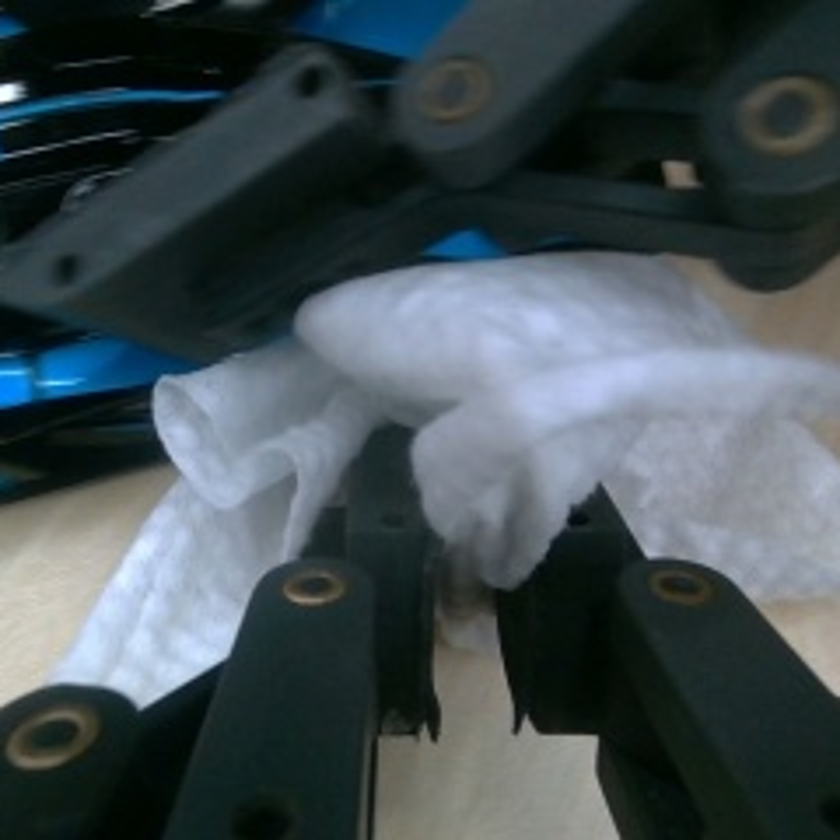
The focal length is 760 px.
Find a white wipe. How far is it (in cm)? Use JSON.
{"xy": [568, 376], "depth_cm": 6.7}
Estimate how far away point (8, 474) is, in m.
0.094
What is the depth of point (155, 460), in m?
0.105
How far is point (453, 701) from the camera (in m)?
0.105
